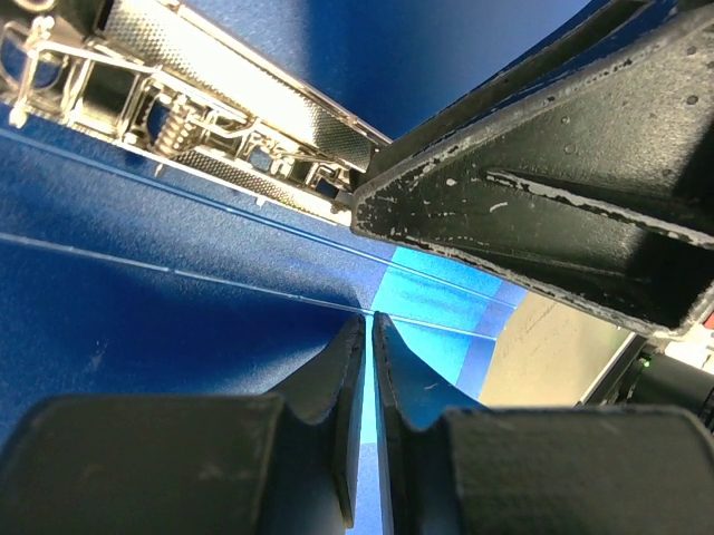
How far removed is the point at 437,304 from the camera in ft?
0.593

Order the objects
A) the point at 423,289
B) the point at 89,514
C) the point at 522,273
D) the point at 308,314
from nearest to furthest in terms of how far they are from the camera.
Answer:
the point at 89,514 → the point at 522,273 → the point at 308,314 → the point at 423,289

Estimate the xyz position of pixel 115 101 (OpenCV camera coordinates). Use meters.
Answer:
(-0.046, -0.031, 0.083)

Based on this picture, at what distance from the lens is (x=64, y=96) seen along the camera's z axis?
78 millimetres

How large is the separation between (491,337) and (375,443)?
0.081 metres

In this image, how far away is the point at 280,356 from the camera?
0.447ft

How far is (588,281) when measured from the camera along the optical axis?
0.105m

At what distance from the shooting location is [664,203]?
0.092 m

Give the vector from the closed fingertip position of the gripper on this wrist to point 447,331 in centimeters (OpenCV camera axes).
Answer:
(3.9, 1.1, 4.4)

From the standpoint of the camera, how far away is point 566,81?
0.278 feet

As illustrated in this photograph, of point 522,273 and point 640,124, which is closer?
point 640,124

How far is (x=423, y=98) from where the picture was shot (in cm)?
13.9

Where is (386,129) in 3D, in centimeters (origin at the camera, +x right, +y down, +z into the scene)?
(0.9, -4.1, 13.3)

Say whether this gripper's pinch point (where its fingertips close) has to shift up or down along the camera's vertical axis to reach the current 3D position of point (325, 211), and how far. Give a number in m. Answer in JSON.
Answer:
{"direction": "up", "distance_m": 0.034}

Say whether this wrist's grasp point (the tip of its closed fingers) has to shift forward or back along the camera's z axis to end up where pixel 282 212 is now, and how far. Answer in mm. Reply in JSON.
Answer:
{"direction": "back", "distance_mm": 30}

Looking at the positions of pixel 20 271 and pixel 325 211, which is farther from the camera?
pixel 325 211

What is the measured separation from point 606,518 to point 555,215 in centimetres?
8.6

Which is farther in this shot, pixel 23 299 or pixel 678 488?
pixel 23 299

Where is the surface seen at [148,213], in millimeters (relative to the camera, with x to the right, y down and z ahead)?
(-46, -11, 96)

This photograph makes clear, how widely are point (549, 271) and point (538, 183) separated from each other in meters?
0.023

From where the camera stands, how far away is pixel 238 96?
9.8 cm

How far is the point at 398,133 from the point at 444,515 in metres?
0.117

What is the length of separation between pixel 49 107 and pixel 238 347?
73 mm

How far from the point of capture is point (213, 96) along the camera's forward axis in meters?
0.094

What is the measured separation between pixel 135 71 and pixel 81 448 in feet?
0.246

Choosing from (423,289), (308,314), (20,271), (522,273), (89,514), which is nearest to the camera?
(89,514)

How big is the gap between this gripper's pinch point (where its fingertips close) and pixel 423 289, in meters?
0.034
